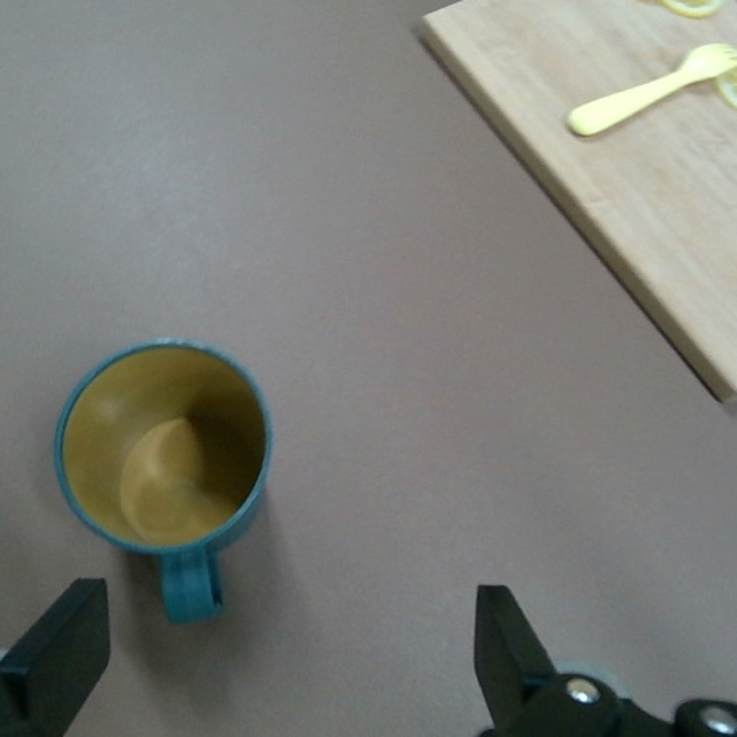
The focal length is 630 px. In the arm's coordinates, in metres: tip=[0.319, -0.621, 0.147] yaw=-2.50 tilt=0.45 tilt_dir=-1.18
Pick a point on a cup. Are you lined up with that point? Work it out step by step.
Cup: at (158, 474)
Where the gripper would land: (277, 616)
Gap right in the image ≈ -0.062 m
Gap up in the image ≈ 0.071 m
Image right, in the arm's axes = (cos(yaw), sin(yaw)) = (cos(-2.50), sin(-2.50)) = (-0.801, -0.598)
Image up, in the arm's axes = (-sin(yaw), cos(yaw)) = (0.598, -0.801)
Move = gap right × image right + gap up × image up = -0.062 × (-0.801, -0.598) + 0.071 × (0.598, -0.801) = (0.092, -0.020) m
Target = tip + move = (0.319, -0.621) + (0.092, -0.020) = (0.411, -0.641) m
Distance to move = √(0.092² + (-0.020)²) = 0.094 m
Lined up (within 0.02 m)? 0.094 ≥ 0.02, so no
